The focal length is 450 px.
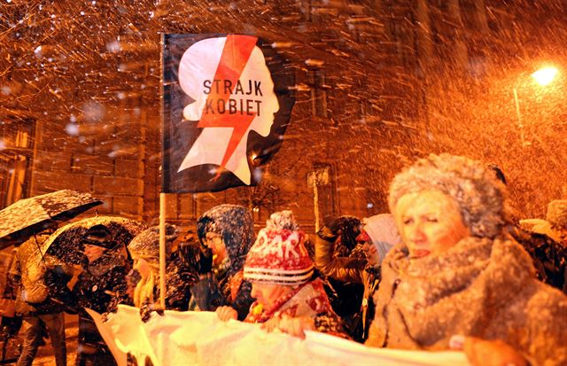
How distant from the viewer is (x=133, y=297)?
433cm

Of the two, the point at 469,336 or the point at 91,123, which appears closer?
the point at 469,336

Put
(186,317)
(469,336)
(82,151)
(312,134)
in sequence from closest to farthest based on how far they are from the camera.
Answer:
(469,336) → (186,317) → (82,151) → (312,134)

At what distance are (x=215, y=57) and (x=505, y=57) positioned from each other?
17.6 meters

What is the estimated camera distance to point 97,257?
4688 mm

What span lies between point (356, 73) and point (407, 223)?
727 inches

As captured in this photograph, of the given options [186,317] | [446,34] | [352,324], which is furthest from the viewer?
[446,34]

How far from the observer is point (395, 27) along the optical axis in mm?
21281

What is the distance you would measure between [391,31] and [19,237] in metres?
20.0

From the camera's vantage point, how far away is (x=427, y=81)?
20250 millimetres

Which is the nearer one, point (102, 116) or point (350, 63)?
point (102, 116)

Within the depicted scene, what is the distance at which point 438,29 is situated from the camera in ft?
71.5

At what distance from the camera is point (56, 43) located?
36.1ft

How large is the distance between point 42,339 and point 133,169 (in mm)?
8465

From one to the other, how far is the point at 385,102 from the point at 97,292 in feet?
55.9

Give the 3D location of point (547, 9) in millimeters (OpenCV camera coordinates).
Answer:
(9565, -6281, 16141)

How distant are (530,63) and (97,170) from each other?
14643 millimetres

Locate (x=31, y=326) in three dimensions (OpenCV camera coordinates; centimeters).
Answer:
(-307, 175, 543)

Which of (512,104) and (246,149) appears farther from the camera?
(512,104)

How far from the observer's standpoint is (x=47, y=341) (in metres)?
8.11

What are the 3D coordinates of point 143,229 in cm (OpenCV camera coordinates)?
(-170, 56, 542)

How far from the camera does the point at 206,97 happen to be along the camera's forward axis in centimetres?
391

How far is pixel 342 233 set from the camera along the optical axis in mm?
4754
